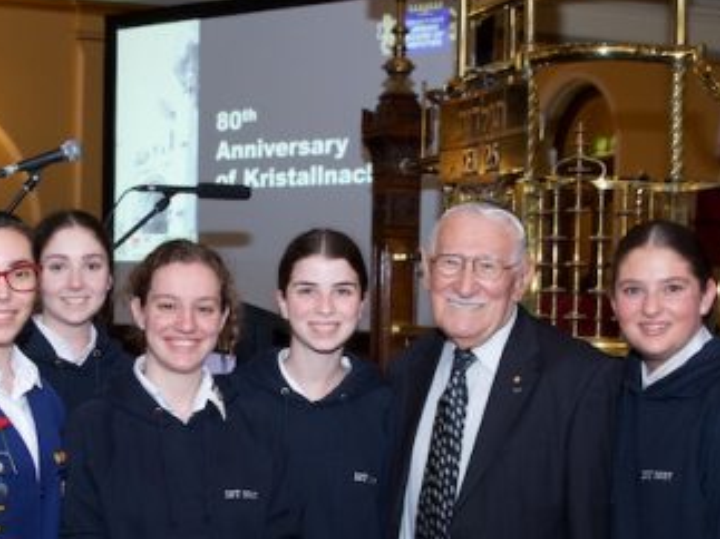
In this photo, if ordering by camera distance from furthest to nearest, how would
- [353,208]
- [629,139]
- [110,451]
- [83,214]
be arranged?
[629,139] → [353,208] → [83,214] → [110,451]

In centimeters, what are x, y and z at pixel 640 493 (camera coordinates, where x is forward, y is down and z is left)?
(256, 42, -53)

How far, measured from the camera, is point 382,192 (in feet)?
18.0

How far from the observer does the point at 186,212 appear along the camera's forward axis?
766cm

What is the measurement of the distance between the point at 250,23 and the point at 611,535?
5.55 metres

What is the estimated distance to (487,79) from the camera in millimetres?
4377

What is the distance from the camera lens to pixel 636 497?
256 centimetres

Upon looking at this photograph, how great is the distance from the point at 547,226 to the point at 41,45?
7.38m

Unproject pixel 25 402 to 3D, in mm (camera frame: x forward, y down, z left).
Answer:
(2625, 265, 671)

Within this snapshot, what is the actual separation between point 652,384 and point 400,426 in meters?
0.52

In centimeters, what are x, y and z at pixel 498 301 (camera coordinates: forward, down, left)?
(267, 7, -27)

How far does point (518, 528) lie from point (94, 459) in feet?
2.69

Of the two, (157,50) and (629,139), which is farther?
(629,139)

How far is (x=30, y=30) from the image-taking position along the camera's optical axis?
11703 mm

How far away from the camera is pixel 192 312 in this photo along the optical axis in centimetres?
263

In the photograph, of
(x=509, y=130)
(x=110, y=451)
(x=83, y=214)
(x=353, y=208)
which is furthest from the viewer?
(x=353, y=208)

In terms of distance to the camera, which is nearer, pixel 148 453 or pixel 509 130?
pixel 148 453

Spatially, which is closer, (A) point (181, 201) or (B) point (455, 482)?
(B) point (455, 482)

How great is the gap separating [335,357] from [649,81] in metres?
9.80

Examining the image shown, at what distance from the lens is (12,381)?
8.55 ft

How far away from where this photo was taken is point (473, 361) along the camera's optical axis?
2.70m

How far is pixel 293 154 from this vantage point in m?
7.39

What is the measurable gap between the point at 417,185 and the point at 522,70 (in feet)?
4.66
